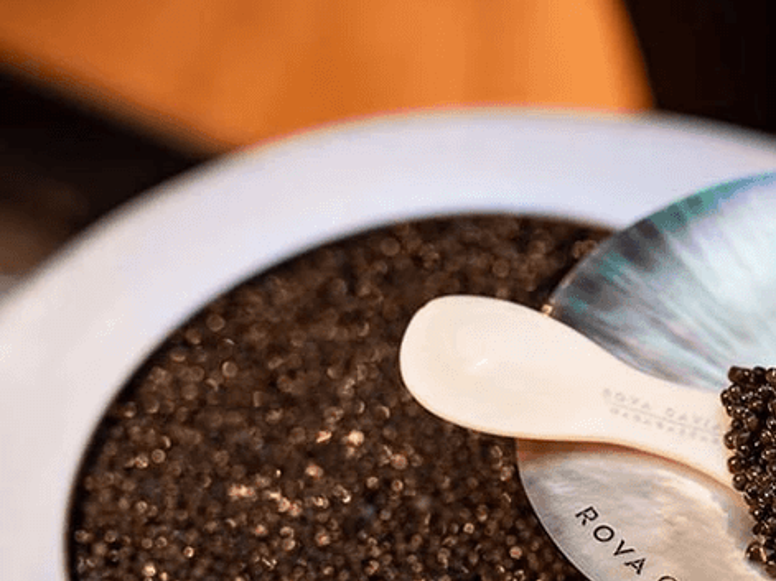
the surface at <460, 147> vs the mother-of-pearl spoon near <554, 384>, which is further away The surface at <460, 147>
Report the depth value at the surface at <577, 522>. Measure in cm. Roughly 44.2 centimeters
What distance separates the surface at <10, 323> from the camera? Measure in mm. Roughly 537 millimeters
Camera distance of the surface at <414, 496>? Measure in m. Roughly 0.485 meters
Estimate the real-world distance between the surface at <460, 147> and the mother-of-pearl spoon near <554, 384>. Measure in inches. Roughly 5.0 inches
